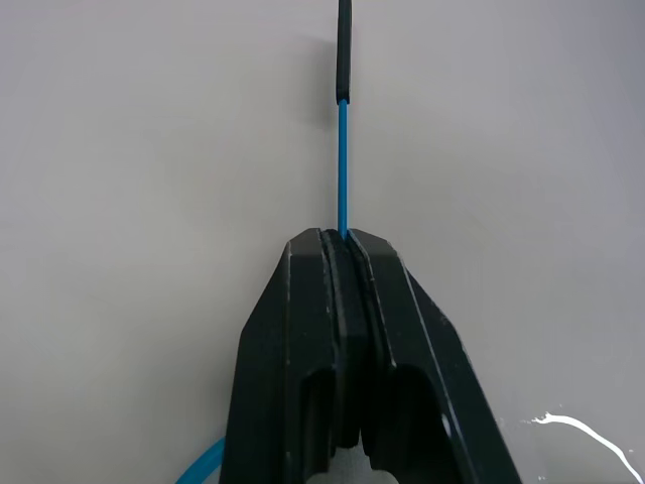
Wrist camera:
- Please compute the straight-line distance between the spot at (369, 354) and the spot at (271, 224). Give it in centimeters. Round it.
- 6 centimeters
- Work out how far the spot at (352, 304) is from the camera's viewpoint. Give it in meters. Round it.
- 0.07 meters
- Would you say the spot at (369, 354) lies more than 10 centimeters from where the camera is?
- nope
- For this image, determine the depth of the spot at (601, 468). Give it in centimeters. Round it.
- 9 centimeters
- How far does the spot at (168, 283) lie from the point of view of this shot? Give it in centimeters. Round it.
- 11 centimeters
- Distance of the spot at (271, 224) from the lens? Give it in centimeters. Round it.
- 11 centimeters
